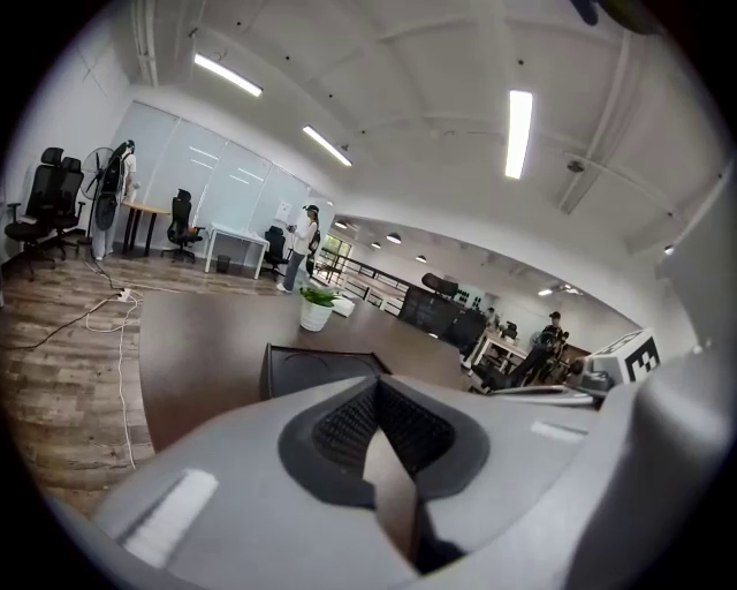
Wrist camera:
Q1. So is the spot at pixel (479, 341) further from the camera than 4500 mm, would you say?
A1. Nope.

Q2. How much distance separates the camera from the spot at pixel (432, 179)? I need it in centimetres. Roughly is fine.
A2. 326 cm.

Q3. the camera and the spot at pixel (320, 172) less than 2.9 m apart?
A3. Nope.

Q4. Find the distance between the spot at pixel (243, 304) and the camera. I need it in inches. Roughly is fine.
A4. 20 in.

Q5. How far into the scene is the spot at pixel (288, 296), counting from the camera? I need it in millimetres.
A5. 738 mm.

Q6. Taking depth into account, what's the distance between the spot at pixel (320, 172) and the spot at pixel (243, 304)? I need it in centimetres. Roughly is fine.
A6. 466 cm.

